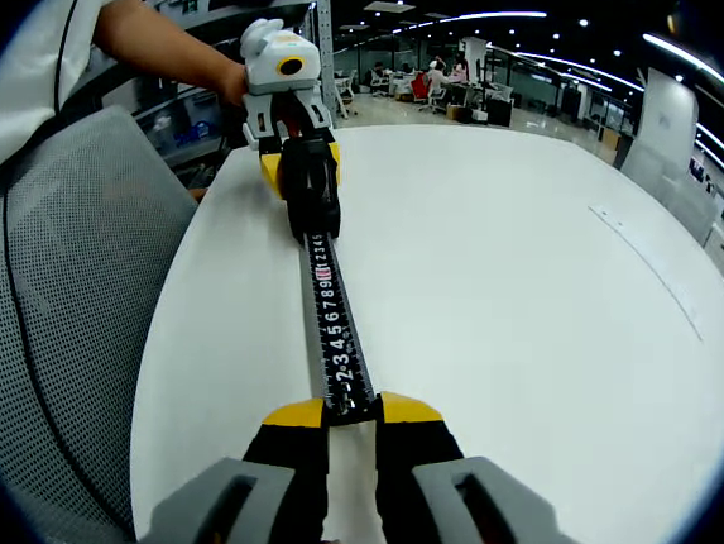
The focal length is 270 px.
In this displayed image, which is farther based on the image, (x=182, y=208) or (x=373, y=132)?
(x=373, y=132)

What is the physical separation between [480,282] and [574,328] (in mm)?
92

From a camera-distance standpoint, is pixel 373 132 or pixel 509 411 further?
pixel 373 132

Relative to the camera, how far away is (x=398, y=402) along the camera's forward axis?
9.9 cm

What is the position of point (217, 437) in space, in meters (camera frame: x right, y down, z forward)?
(-0.082, 0.095, 0.116)

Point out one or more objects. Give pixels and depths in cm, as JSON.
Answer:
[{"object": "blade", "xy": [326, 313], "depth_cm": 15.4}, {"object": "case", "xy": [311, 186], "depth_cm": 20.5}]

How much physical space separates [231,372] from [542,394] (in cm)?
19.9

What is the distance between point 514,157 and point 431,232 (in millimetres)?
360

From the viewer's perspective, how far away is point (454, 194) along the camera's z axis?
308mm

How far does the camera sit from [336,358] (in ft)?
0.428

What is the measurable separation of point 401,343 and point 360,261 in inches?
3.24

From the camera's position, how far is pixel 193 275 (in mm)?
213

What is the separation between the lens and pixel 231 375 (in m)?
0.147

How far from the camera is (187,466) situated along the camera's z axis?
0.098m

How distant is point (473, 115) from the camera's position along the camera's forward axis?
372.1 cm

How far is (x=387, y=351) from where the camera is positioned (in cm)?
16.1

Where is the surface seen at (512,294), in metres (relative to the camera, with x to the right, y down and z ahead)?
(0.120, 0.018, 0.190)

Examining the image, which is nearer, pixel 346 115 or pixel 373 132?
pixel 373 132
